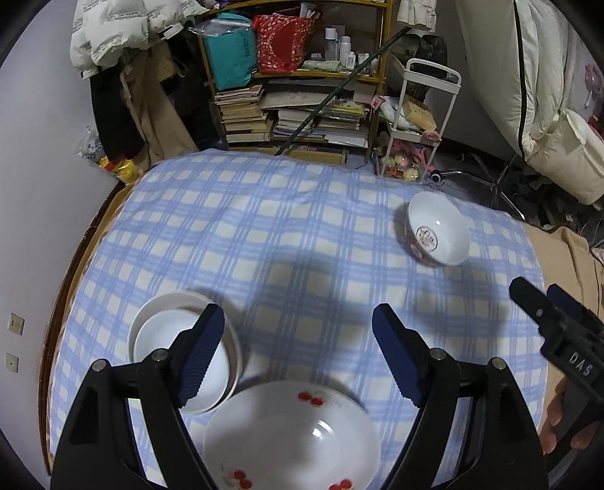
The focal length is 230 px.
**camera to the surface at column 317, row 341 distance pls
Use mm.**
The depth is 254 mm.

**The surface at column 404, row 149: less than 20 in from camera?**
no

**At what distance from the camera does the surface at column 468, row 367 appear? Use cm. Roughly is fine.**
Looks like 6 cm.

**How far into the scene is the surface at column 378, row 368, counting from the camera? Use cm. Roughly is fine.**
23 cm.

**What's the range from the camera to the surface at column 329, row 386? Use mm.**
It's about 228 mm away.

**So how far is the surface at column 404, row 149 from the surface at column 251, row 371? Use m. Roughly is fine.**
Close to 1.08 m.

